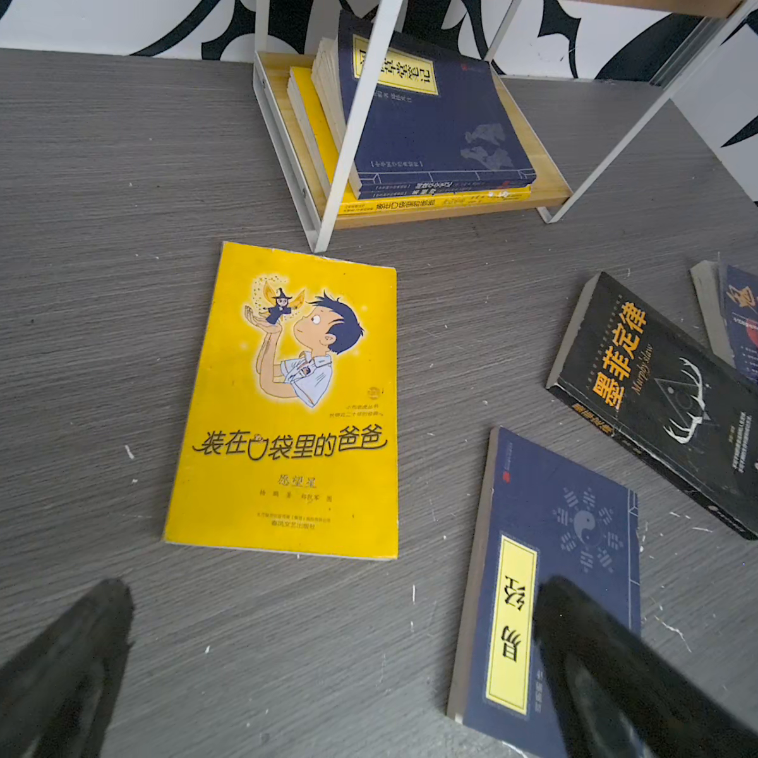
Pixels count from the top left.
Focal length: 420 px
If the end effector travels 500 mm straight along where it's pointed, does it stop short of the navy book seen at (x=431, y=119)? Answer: Nope.
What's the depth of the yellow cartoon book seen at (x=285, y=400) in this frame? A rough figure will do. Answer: Approximately 302 mm.
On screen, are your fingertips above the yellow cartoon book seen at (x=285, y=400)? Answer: Nope.
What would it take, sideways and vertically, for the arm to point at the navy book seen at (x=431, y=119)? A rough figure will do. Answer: Right 93 mm, up 100 mm.
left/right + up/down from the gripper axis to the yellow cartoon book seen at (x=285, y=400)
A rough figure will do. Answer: Left 29 mm, down 70 mm.
